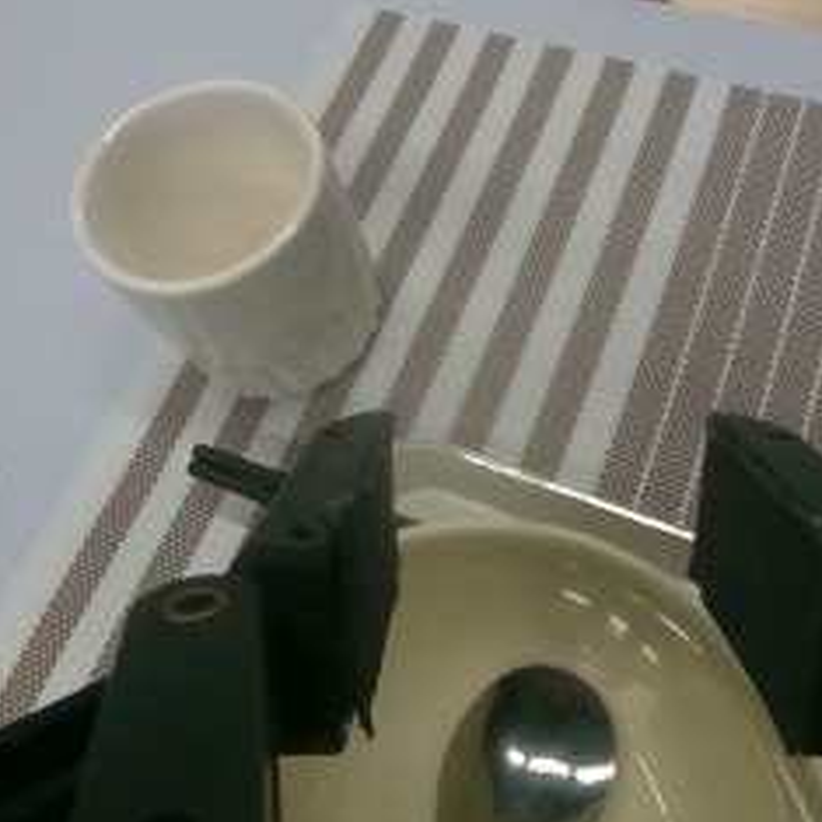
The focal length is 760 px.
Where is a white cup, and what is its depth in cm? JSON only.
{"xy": [215, 215], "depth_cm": 21.8}
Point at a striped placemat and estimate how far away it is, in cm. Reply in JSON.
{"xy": [676, 246], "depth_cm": 24.0}
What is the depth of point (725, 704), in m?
0.149
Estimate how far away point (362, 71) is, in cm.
28.1
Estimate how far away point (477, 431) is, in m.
0.225
